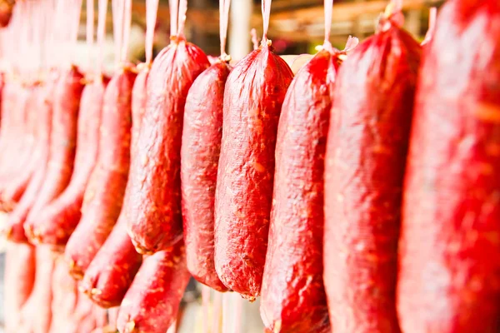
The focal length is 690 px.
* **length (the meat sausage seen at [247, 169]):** 7.9 inches
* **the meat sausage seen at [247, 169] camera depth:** 21.3 inches
